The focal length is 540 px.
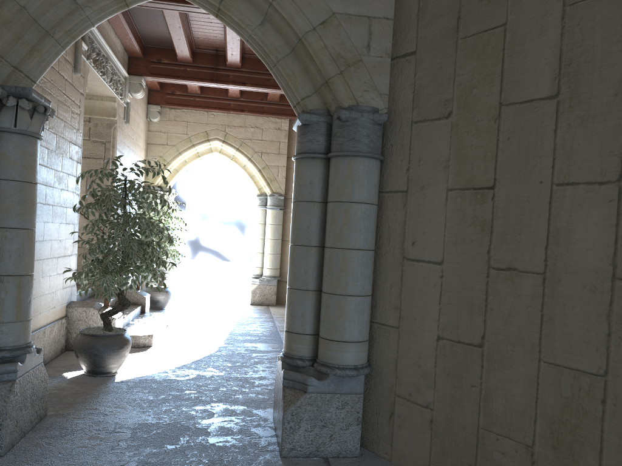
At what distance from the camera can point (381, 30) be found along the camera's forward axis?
8.77 ft

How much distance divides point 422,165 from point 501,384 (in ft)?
3.48

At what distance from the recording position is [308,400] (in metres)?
2.67

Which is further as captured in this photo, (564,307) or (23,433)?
(23,433)

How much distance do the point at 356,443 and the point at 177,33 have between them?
4.69 metres

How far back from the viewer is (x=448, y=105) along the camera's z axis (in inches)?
97.1

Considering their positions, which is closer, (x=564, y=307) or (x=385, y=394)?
(x=564, y=307)

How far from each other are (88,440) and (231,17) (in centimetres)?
228

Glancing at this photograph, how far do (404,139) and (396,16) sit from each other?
65 centimetres

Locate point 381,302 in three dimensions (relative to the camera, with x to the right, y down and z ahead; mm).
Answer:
(366, 230, 2781)

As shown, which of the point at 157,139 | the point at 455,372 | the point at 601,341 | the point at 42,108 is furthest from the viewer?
the point at 157,139

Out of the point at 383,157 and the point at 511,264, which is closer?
the point at 511,264

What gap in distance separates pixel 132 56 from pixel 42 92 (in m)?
2.97

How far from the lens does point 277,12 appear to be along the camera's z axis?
2.66 metres

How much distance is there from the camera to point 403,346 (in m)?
2.65

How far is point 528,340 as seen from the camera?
83.2 inches

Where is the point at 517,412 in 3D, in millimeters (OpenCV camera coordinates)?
(824, 617, 2143)

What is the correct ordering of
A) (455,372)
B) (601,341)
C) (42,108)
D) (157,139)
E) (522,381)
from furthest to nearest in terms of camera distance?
(157,139), (42,108), (455,372), (522,381), (601,341)

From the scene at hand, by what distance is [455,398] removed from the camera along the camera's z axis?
2389 millimetres

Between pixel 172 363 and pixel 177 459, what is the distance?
1.91 m

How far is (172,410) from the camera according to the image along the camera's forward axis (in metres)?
3.27

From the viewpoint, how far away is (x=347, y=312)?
2.68 metres

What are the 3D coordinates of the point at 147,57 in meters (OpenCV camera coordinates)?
(-1.98, -2.43, 6.52)
